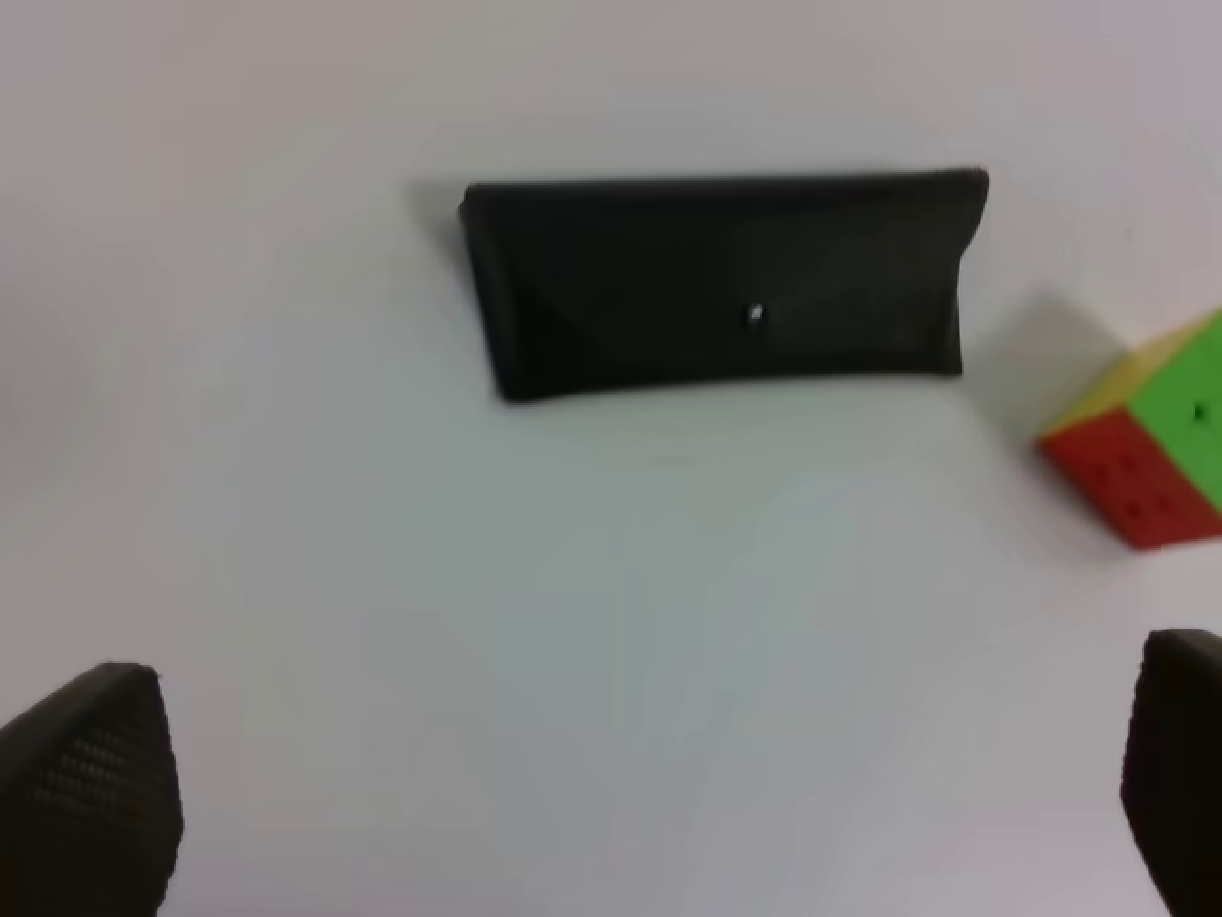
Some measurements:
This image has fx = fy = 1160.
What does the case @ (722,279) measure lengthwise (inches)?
approx. 6.3 in
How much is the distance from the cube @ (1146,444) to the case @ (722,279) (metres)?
approx. 0.138 m
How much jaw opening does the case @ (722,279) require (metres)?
approx. 0.064 m
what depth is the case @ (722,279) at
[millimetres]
approx. 371 mm
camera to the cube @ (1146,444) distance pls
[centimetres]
approx. 35.5 cm
